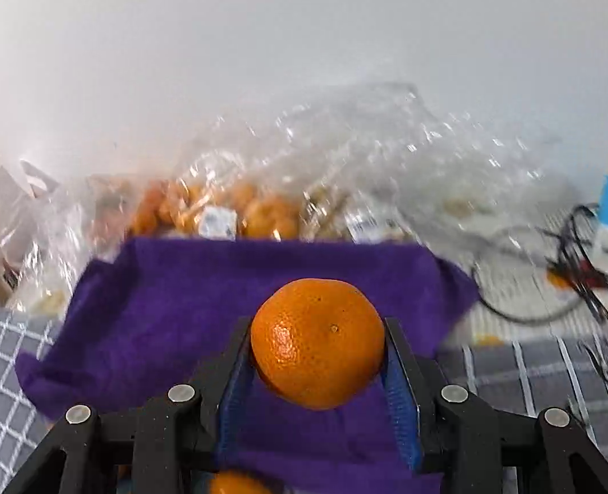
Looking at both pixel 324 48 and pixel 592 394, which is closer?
pixel 592 394

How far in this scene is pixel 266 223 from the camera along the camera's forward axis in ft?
1.28

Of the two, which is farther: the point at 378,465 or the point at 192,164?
the point at 192,164

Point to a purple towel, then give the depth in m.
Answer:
(174, 305), 0.333 m

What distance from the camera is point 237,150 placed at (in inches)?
16.26

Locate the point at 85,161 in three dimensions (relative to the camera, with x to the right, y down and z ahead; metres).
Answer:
(-0.399, -0.152, 0.538)

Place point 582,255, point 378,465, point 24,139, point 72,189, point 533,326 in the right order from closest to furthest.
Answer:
point 378,465 < point 533,326 < point 582,255 < point 72,189 < point 24,139

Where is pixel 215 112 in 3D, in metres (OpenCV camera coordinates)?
(-0.119, -0.178, 0.436)

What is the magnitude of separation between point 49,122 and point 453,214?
0.68 m

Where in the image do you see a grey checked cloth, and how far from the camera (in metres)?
[568, 380], 0.199 metres

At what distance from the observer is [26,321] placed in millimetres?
323

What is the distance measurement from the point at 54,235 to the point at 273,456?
15.79 inches

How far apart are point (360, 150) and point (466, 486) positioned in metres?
0.36

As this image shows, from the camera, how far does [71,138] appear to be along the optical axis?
1.685 ft

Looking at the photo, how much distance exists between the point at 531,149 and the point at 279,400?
31.6 centimetres

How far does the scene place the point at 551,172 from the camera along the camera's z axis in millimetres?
373

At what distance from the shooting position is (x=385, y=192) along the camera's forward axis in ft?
1.17

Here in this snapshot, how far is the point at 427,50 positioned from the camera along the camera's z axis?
0.33 meters

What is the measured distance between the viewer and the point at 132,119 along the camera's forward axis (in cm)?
46.7
